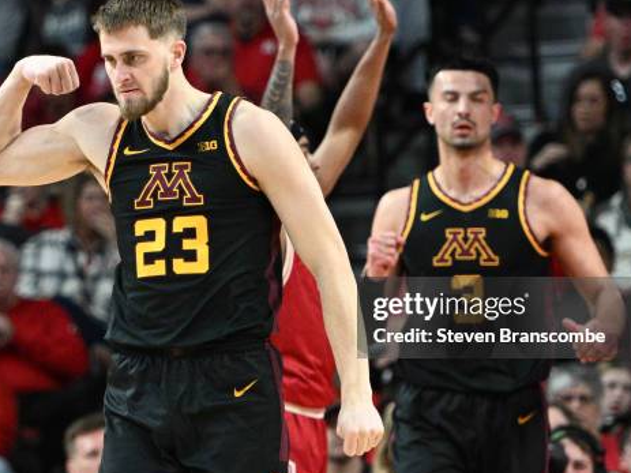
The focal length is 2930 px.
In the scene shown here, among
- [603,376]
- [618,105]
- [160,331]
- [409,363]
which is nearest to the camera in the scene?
[160,331]

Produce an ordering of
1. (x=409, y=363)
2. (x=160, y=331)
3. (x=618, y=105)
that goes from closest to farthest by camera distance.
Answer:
1. (x=160, y=331)
2. (x=409, y=363)
3. (x=618, y=105)

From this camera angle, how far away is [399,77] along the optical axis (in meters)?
19.4

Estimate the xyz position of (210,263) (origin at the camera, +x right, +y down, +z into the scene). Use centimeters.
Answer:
(-31, 8, 876)

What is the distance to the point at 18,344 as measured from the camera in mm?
16762

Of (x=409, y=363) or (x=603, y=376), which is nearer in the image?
(x=409, y=363)

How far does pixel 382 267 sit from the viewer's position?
37.0ft

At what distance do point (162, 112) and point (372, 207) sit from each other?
10095 millimetres

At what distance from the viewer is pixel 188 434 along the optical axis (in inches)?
342

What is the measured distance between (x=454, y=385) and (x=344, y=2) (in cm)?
835

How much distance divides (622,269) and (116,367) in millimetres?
7813

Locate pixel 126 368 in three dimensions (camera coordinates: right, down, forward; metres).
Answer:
(-0.58, 0.40, 8.90)

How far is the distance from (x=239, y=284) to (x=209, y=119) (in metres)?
0.51

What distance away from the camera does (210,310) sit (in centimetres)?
875

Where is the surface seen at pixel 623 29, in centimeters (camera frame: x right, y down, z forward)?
(191, -128, 1815)

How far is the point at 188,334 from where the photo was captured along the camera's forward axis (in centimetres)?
873

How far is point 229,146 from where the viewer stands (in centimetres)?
880

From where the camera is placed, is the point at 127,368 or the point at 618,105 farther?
the point at 618,105

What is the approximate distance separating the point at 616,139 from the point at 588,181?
334mm

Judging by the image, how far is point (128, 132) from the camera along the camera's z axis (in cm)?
903

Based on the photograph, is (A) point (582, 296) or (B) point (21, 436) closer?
(A) point (582, 296)

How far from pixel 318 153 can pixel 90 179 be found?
5.32 metres

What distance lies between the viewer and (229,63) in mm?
18527
